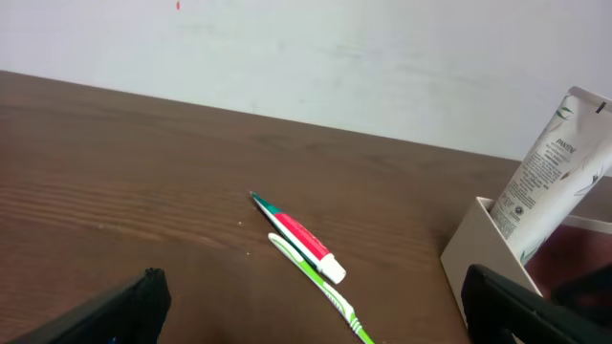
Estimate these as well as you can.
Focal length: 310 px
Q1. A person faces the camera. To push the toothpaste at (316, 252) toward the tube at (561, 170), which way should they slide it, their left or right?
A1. Left.

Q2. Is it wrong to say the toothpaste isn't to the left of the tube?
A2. Yes.

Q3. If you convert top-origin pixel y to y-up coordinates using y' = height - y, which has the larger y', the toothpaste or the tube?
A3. The tube.

